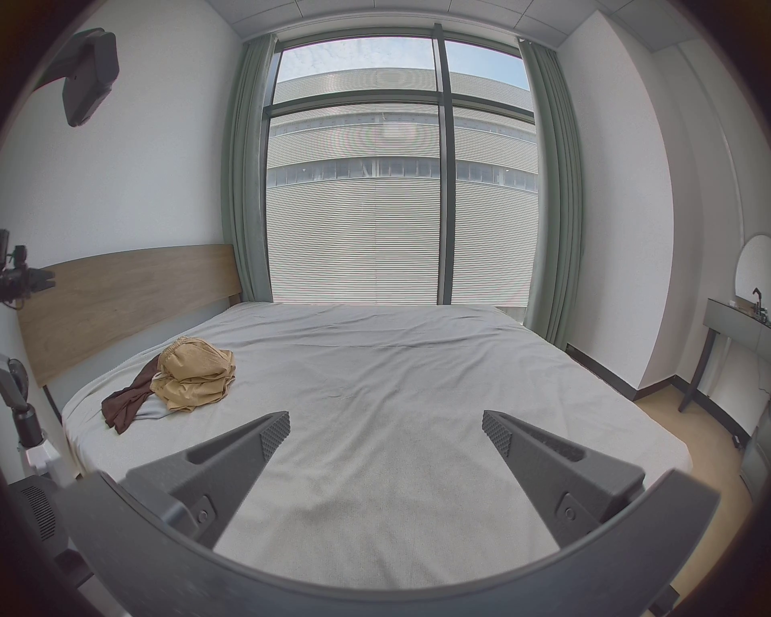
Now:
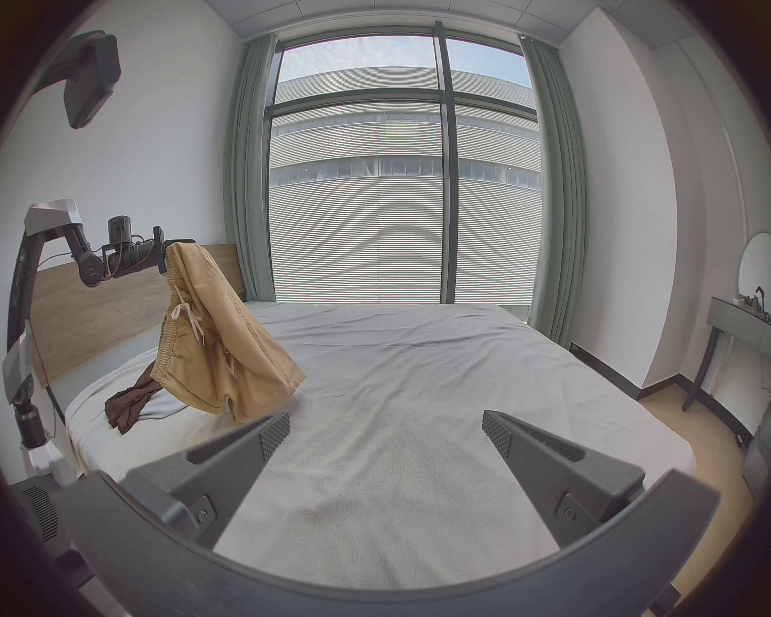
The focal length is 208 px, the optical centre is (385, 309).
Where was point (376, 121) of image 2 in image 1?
[374, 122]
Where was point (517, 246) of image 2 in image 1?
[514, 247]
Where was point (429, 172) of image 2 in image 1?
[427, 173]
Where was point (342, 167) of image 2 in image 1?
[339, 168]
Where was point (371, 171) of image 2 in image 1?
[369, 172]
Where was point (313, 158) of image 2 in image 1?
[311, 159]
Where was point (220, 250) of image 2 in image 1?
[217, 250]
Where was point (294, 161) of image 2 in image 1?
[292, 161]
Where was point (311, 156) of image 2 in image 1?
[309, 157]
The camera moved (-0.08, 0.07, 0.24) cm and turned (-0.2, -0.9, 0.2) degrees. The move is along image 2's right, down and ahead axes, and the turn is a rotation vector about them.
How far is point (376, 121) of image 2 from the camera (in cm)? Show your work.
In image 1: (374, 122)
Lens distortion: too large to triangulate
Depth by eye: about 127.0 cm
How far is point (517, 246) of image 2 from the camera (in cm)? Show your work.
In image 1: (514, 247)
Lens distortion: too large to triangulate
Depth by eye: about 138.5 cm
